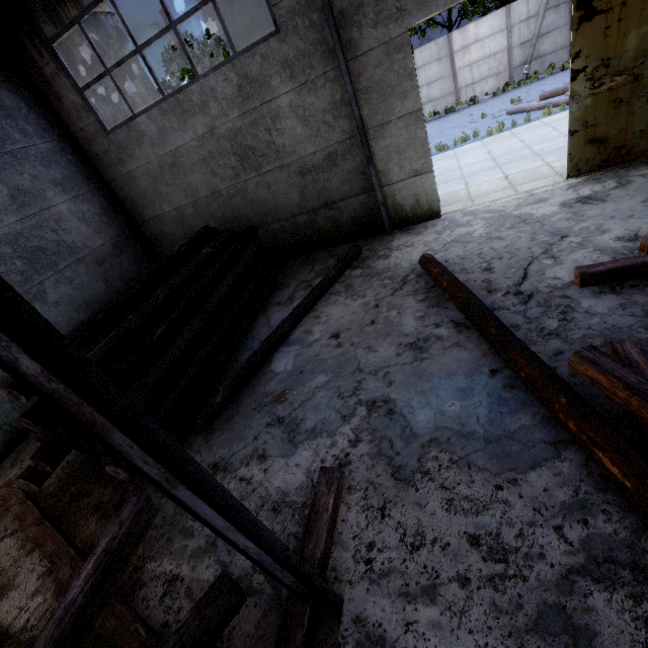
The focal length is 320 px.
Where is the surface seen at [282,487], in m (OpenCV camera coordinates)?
(-0.50, 2.00, 3.96)

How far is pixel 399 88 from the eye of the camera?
6.86 metres

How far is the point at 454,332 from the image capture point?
4.95 meters

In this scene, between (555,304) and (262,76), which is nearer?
(555,304)

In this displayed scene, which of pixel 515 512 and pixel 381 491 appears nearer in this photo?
pixel 515 512

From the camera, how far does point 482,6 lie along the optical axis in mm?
20375

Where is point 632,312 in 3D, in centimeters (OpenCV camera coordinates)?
(387, -15, 407)

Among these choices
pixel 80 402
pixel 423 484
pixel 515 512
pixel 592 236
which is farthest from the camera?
pixel 592 236

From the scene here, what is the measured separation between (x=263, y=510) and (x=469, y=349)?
3.40m

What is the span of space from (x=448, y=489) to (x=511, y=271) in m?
3.98

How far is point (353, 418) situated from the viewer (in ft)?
14.4

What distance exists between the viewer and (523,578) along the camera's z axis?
2551mm

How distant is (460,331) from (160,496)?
495 centimetres

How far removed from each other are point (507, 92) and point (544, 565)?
76.5 ft

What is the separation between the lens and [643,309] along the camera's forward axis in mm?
4043

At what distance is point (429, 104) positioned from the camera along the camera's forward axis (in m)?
20.5

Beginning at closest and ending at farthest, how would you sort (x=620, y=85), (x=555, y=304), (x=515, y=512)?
(x=515, y=512)
(x=555, y=304)
(x=620, y=85)

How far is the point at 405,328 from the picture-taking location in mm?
5438

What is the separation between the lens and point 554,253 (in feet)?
18.1

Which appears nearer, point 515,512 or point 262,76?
point 515,512

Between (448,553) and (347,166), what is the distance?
7.90 metres

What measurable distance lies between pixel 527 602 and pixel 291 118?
9.00m

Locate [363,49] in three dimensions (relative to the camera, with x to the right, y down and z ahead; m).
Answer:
(0.81, -5.58, 6.58)
